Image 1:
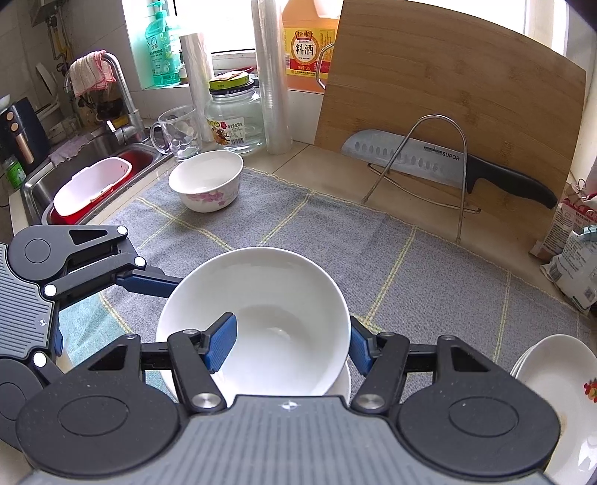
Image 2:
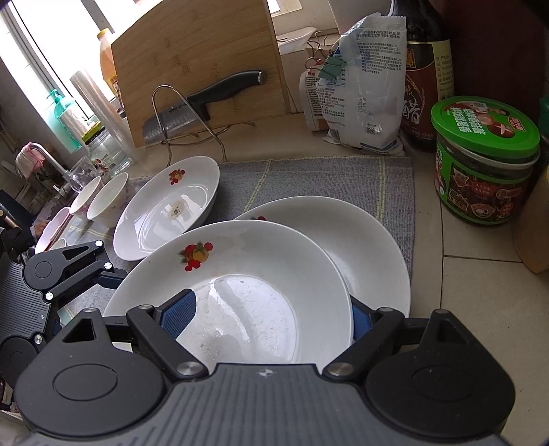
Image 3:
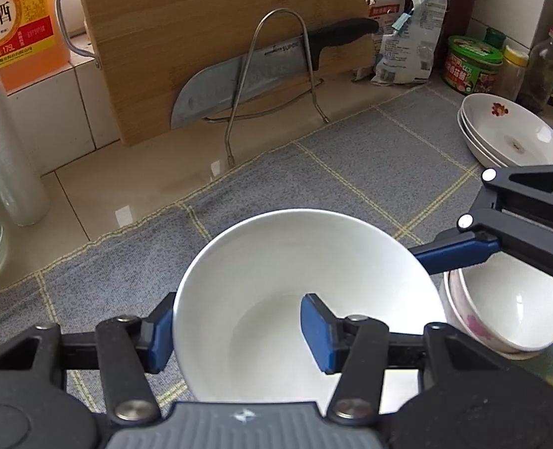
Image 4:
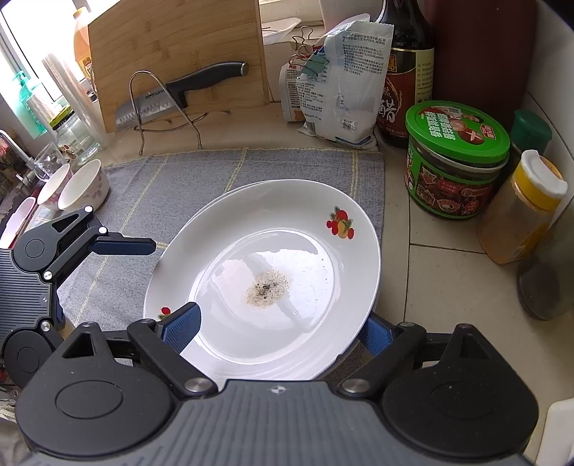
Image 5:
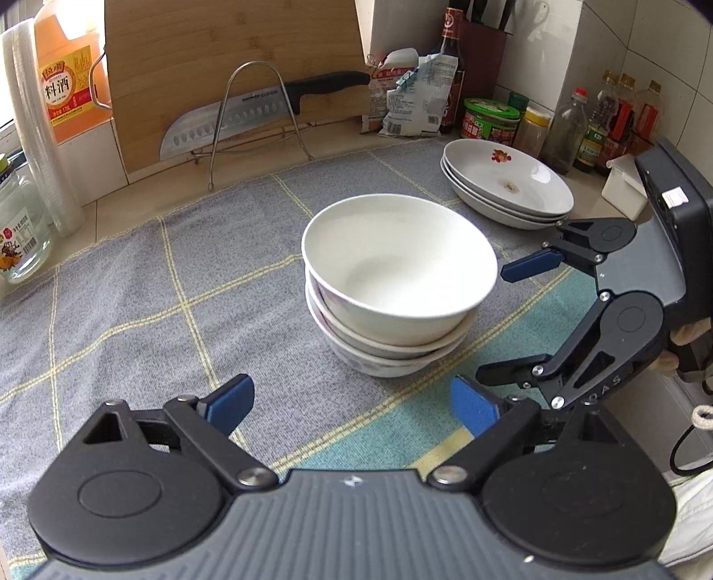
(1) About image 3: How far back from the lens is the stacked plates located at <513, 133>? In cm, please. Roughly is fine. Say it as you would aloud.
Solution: forty-four centimetres
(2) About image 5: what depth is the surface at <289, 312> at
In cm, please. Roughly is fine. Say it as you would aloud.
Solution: twenty-six centimetres
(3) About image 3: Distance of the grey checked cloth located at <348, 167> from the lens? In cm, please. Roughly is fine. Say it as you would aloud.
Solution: thirty-nine centimetres
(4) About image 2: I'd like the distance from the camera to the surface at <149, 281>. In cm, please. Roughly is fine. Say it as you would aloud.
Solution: eighteen centimetres
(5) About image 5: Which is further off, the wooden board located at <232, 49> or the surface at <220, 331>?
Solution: the wooden board located at <232, 49>
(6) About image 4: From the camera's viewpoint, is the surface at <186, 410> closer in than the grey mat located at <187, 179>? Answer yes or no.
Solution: yes
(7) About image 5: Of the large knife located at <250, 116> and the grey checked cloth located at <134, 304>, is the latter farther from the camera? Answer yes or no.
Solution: no
